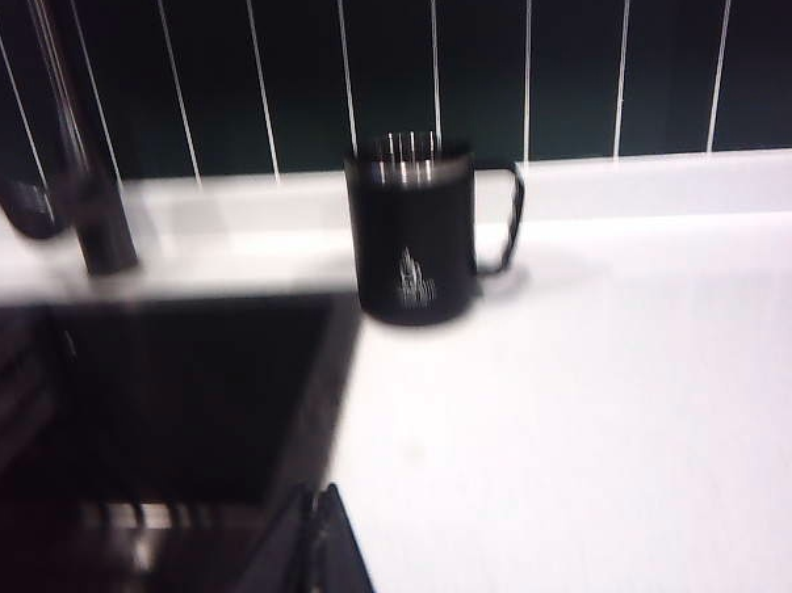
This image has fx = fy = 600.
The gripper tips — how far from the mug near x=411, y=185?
11.2 inches
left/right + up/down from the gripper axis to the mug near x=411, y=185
0.9 inches right and 2.4 inches down
